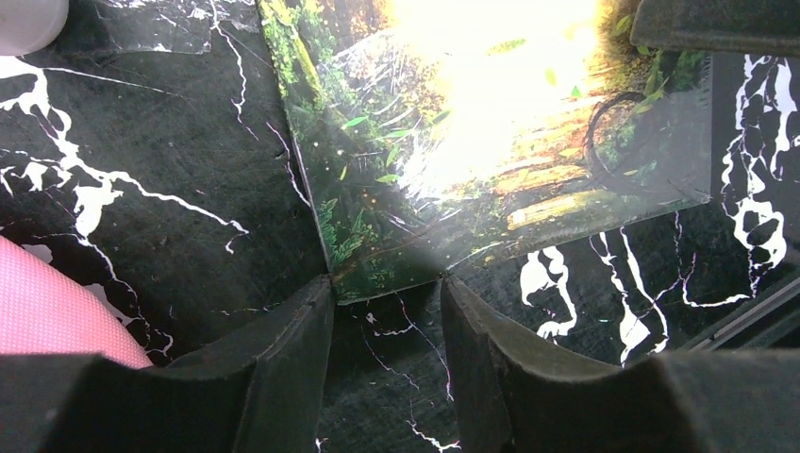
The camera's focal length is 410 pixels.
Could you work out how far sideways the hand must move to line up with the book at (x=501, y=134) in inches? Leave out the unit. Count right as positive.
+1.5
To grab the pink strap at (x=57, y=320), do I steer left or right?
left
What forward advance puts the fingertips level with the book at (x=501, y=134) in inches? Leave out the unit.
1.2
